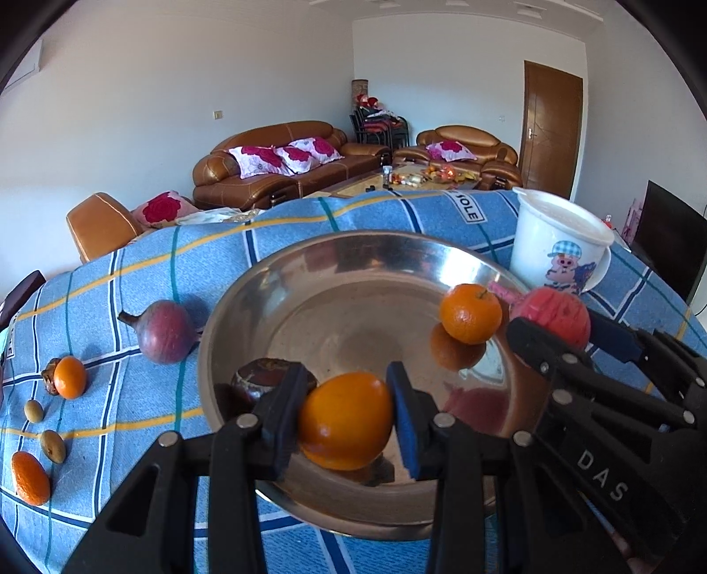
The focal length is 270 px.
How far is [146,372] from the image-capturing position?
17.4 centimetres

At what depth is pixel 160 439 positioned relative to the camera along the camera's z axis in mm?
59

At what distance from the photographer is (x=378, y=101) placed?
3336 mm

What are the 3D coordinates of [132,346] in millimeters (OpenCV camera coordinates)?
(-197, 41, 190)

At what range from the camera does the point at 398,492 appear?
0.357 feet

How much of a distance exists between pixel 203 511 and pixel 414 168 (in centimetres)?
236.2

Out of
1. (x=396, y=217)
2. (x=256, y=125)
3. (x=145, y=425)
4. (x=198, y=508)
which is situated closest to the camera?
(x=198, y=508)

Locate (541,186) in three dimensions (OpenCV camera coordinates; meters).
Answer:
(2.873, -1.704, 2.936)

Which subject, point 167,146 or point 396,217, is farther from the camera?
point 167,146

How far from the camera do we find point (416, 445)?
0.07m

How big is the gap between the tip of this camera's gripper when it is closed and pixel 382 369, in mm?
51

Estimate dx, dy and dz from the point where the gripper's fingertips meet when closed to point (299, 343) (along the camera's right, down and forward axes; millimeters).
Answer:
(-33, -5, 60)

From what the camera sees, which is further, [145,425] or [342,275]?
[342,275]

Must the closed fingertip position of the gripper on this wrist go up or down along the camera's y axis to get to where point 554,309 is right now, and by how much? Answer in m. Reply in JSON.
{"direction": "up", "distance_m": 0.031}

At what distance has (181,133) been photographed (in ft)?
5.73

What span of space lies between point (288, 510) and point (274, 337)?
12.9 centimetres

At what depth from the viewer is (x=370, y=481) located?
4.61 inches

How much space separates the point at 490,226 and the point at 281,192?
6.204 feet

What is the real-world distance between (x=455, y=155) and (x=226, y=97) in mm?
2567

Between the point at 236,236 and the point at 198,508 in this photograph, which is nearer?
the point at 198,508

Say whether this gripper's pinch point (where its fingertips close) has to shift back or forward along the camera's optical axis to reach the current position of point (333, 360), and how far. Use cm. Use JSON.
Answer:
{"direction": "forward", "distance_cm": 4.9}

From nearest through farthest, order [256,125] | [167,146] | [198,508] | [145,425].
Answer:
[198,508]
[145,425]
[167,146]
[256,125]

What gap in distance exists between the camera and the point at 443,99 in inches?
112.93

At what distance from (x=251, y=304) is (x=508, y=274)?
20.3cm

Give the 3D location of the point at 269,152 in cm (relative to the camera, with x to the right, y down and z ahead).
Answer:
(-66.9, -131.0, 204.7)

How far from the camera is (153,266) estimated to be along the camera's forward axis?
0.21 meters

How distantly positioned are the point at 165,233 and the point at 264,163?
210.9cm
